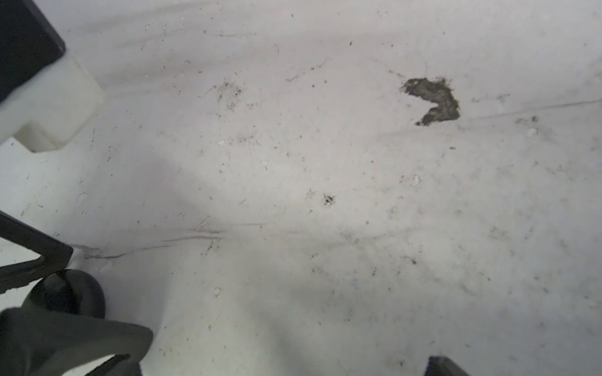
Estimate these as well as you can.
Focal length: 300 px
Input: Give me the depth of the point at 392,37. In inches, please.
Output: 7.3 in
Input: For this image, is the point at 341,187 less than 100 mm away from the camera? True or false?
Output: false
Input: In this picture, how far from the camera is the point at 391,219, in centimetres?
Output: 14.7 cm
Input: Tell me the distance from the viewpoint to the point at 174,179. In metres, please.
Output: 0.185 m
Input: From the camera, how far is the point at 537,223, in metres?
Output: 0.133 m
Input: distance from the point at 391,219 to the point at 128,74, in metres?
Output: 0.221 m
